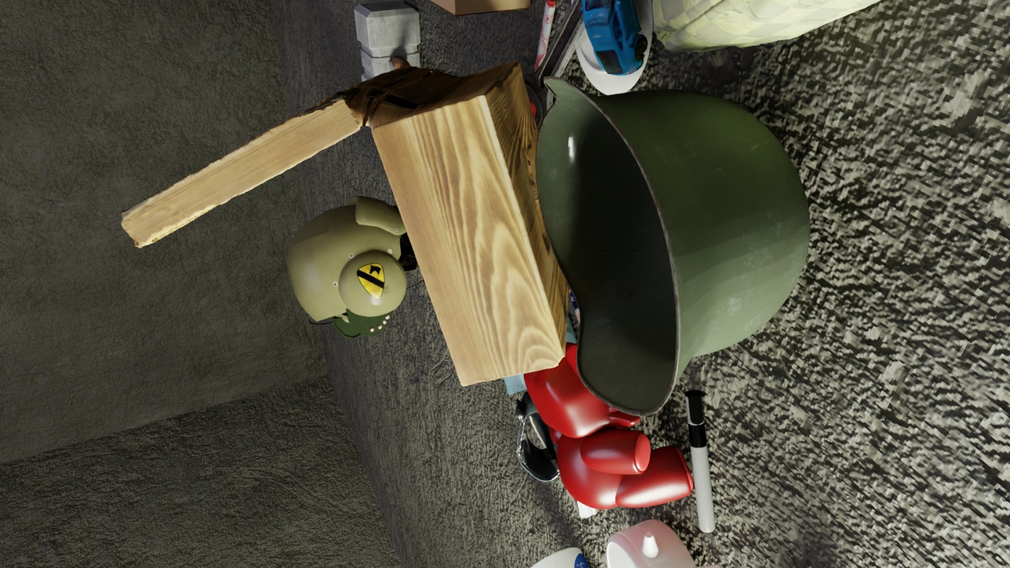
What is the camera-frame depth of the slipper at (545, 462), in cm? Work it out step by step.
Opposite edges: (517, 400), (587, 518)
Physical span parallel to the image plane: about 17.5 cm
Span in the image = sqrt((587 - 517)^2 + (518 - 400)^2) = 137 px
Focal length: about 720 px
Depth = focal length * physical span / span in the image = 720 * 17.5 / 137 = 92.0 cm
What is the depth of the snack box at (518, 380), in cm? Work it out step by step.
Opposite edges: (506, 391), (574, 328)
Physical span parallel to the image plane: about 12.1 cm
Span in the image = sqrt((574 - 506)^2 + (391 - 328)^2) = 93 px
Depth = focal length * physical span / span in the image = 720 * 12.1 / 93 = 93.7 cm
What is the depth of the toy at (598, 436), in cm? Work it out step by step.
Opposite edges: (527, 373), (657, 505)
Physical span parallel to the image plane: about 18.5 cm
Span in the image = sqrt((657 - 527)^2 + (505 - 373)^2) = 185 px
Depth = focal length * physical span / span in the image = 720 * 18.5 / 185 = 72.0 cm
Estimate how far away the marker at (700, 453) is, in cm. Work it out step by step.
Opposite edges: (695, 390), (705, 533)
Physical span parallel to the image plane: about 13.4 cm
Span in the image = sqrt((705 - 695)^2 + (533 - 390)^2) = 143 px
Depth = focal length * physical span / span in the image = 720 * 13.4 / 143 = 67.5 cm
